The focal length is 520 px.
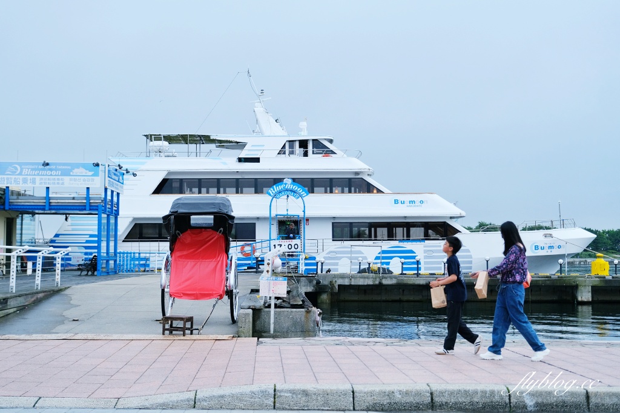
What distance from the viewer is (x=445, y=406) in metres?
4.31

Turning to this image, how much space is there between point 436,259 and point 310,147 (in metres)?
8.08

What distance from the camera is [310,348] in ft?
20.2

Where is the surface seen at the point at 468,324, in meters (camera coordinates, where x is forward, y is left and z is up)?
(12.81, -3.87, -2.88)

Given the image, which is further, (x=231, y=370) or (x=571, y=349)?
(x=571, y=349)

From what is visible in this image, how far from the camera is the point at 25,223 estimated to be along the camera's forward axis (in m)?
22.4

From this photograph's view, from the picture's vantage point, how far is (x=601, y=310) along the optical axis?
16844 millimetres

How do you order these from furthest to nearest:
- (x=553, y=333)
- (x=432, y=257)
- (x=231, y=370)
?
(x=432, y=257) > (x=553, y=333) > (x=231, y=370)

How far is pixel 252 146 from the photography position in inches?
980

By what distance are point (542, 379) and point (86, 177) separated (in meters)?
18.2

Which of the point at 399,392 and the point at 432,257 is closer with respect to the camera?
the point at 399,392

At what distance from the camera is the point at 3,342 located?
21.5ft

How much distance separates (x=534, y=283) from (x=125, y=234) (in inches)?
668

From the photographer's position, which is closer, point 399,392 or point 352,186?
point 399,392

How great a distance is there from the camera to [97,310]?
9.60 metres

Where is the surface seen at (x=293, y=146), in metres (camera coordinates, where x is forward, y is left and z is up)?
(25.25, 0.77, 2.87)

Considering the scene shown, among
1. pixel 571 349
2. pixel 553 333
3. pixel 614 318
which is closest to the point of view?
pixel 571 349

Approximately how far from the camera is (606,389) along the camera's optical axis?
442cm

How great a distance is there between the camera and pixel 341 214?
22766 mm

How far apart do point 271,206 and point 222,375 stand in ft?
57.5

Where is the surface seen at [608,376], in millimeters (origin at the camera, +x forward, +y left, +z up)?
(4863, -2772, -1581)

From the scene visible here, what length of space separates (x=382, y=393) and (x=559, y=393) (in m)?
1.51

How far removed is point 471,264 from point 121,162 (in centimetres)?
1638
